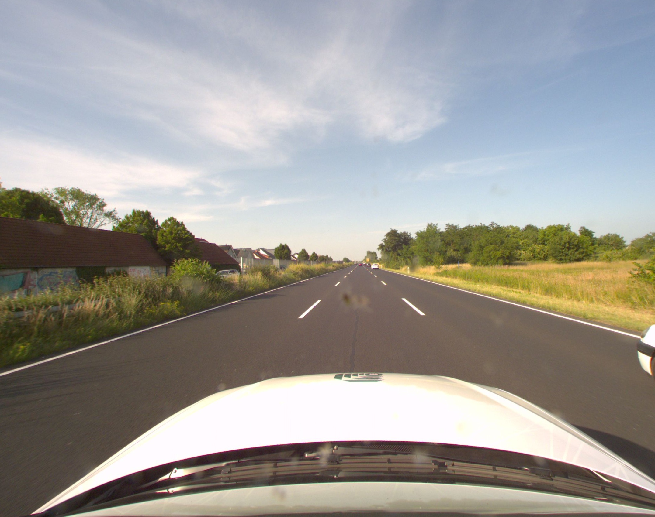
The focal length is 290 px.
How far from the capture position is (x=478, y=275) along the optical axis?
25.0 m

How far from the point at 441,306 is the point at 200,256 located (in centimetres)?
3918

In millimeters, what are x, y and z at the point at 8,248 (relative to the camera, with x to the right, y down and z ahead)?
(-23465, -693, 24307)

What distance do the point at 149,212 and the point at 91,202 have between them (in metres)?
56.6

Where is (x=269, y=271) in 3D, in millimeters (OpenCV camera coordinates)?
(-3844, 855, 20686)

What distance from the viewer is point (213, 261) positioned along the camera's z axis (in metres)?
53.1

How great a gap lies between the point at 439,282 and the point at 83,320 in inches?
779

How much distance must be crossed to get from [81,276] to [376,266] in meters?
56.4

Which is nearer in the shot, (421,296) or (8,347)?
(8,347)

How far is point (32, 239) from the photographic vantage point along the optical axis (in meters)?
26.7

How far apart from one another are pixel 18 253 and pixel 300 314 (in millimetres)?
27439

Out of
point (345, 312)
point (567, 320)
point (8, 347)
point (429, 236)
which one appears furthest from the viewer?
point (429, 236)

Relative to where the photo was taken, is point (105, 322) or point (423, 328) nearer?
point (423, 328)

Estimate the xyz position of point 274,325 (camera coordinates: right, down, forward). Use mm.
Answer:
(-1304, 1670, 7618)

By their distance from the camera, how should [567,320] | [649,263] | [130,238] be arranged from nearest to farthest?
[567,320] < [649,263] < [130,238]

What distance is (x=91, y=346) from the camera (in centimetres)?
618

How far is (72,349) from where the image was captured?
19.9 ft

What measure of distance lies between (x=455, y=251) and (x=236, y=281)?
71.9m

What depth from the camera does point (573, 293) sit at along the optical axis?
1355 centimetres

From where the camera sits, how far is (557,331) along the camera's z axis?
230 inches

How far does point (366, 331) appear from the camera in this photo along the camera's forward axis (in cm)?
650

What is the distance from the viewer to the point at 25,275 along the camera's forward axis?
2458cm

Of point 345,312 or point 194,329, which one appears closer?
point 194,329
